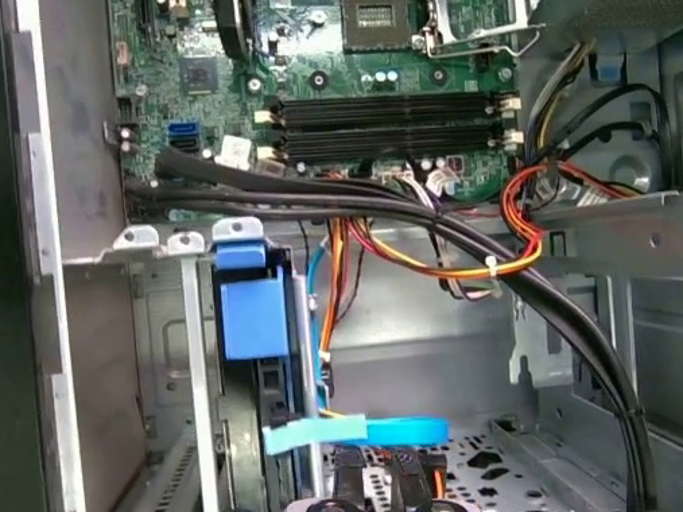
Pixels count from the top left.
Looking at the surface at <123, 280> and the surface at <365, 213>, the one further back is the surface at <123, 280>.
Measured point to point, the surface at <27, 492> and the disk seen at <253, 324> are 8.5 centimeters apart.
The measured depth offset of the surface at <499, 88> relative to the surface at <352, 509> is 21.2 centimeters.
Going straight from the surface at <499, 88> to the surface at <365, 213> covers 13.2 centimeters.
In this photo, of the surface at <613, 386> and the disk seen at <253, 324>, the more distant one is the surface at <613, 386>.
